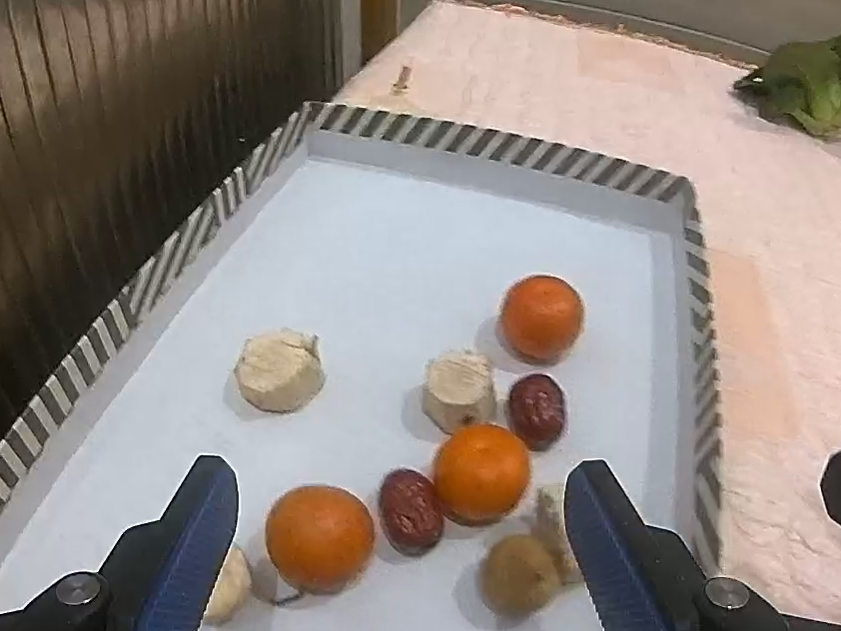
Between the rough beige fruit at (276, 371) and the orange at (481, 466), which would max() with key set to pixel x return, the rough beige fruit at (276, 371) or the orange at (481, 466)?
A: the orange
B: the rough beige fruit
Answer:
A
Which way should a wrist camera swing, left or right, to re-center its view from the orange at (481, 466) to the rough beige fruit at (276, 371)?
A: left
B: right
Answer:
A
